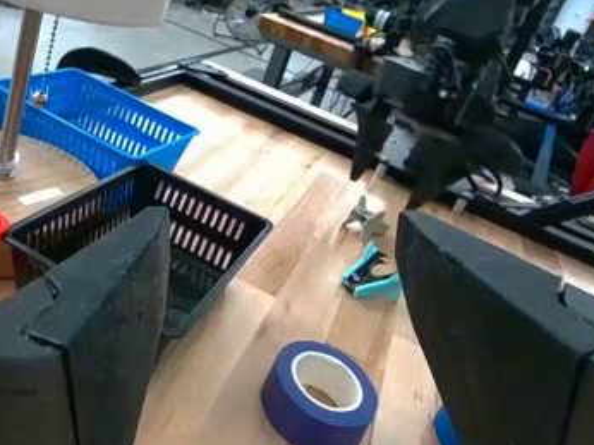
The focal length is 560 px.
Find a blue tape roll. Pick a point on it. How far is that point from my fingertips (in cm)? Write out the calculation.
Where the fingertips would meet: at (287, 245), depth ≈ 11.0 cm
Blue tape roll: at (321, 425), depth ≈ 29.7 cm
Ahead = object depth − fingertip depth = 29.7 − 11.0 = 18.7 cm
Right of the fingertips ≈ 3.6 cm
Down from the fingertips ≈ 12.9 cm
Total distance = √(ahead² + right² + down²) = √(18.7² + 3.6² + 12.9²) = 23.0 cm
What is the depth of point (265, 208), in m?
0.565
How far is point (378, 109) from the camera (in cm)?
55.5
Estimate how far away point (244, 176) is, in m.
0.629
